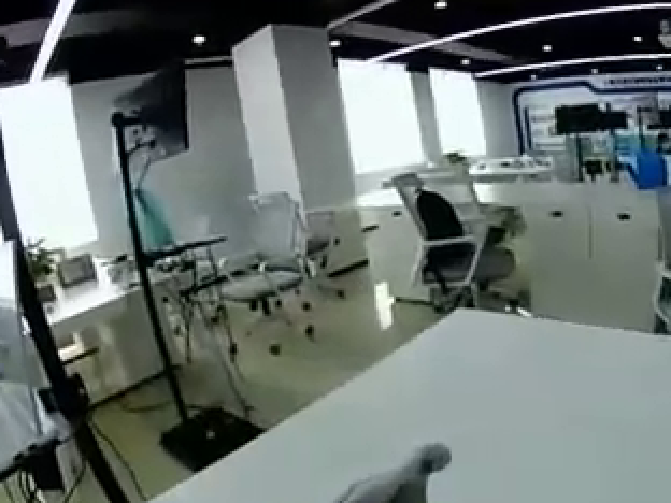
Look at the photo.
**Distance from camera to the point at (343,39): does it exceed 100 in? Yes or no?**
Yes.

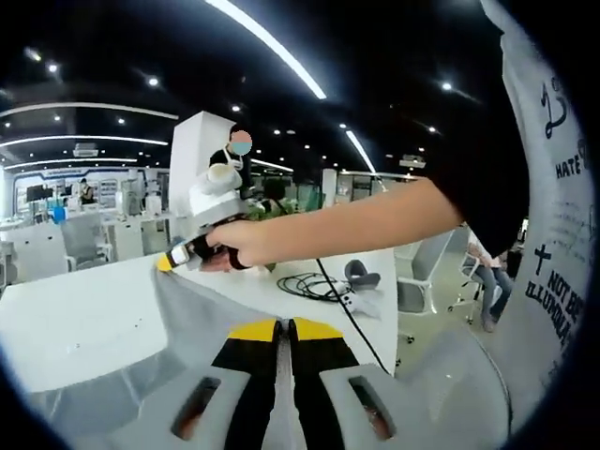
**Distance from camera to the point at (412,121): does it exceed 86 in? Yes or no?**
Yes.

